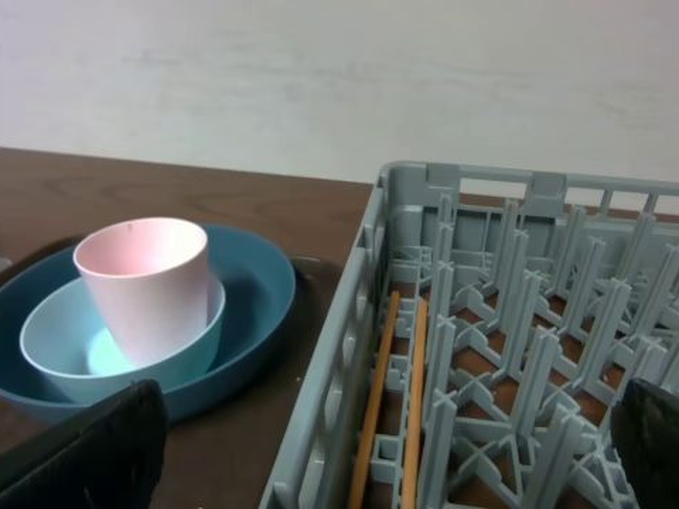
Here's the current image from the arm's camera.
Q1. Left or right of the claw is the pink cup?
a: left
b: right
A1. a

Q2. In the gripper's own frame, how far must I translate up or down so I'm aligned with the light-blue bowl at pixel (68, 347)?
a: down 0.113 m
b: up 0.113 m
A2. a

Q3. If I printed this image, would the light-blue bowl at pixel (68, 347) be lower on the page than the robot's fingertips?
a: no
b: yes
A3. a

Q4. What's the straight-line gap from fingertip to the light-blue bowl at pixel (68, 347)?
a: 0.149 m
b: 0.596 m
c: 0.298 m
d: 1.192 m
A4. c

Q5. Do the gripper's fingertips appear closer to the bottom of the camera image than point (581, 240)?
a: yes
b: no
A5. a

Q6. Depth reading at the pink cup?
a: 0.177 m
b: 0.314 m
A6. b

